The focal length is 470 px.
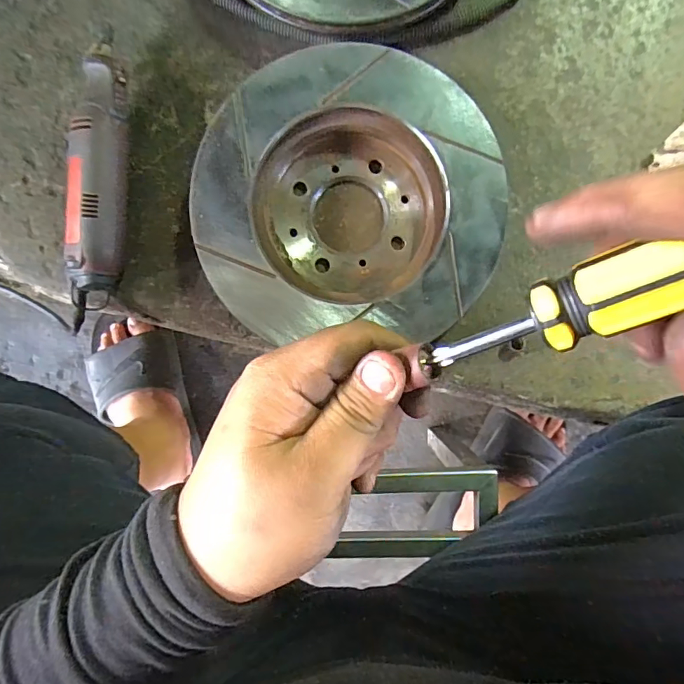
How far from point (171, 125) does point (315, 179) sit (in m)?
0.138

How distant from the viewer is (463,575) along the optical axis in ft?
1.113

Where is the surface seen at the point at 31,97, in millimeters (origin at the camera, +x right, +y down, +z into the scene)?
(-278, -219, 418)

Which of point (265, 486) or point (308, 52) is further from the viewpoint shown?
point (308, 52)

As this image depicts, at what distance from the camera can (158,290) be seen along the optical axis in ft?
1.394

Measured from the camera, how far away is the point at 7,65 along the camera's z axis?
0.414m

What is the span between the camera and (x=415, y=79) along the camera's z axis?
1.218 ft

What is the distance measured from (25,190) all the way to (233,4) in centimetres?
24.9

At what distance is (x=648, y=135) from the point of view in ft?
1.375

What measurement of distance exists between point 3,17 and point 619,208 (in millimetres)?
539

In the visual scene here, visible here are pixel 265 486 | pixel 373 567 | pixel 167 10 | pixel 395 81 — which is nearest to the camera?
pixel 265 486

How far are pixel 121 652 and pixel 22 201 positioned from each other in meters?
0.411

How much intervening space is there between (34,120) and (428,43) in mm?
359

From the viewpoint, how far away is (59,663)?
15.8 centimetres

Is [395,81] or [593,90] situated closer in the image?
[395,81]

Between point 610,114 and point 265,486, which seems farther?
point 610,114

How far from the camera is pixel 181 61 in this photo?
0.414m

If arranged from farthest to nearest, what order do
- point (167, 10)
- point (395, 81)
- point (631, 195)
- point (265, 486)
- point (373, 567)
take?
1. point (373, 567)
2. point (167, 10)
3. point (395, 81)
4. point (265, 486)
5. point (631, 195)

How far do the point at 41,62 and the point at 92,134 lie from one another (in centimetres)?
11.6

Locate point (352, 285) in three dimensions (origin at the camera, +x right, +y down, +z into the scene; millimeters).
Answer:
(9, -50, 414)

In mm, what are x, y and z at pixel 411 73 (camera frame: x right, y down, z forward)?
(55, -213, 370)

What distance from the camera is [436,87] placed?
370 millimetres

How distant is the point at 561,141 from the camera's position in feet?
1.385
